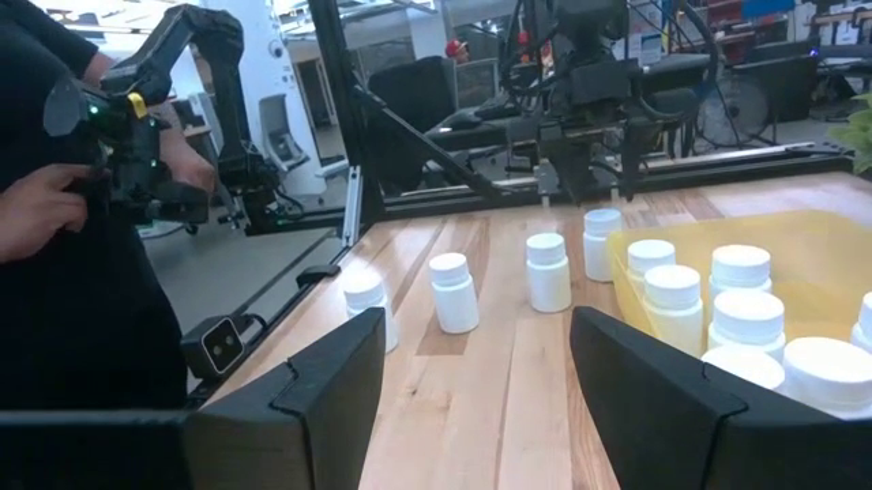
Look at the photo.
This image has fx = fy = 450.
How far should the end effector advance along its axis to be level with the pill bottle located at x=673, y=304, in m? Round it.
0.18 m in the pointing direction.
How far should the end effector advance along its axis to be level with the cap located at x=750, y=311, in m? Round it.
0.14 m in the pointing direction.
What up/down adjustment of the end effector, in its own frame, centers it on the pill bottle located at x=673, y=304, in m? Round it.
Move the gripper 0.09 m down.
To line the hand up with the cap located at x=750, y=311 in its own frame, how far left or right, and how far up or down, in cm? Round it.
It's 18 cm to the right and 7 cm down in the gripper's frame.
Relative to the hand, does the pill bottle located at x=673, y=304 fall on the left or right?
It's right for the pill bottle located at x=673, y=304.
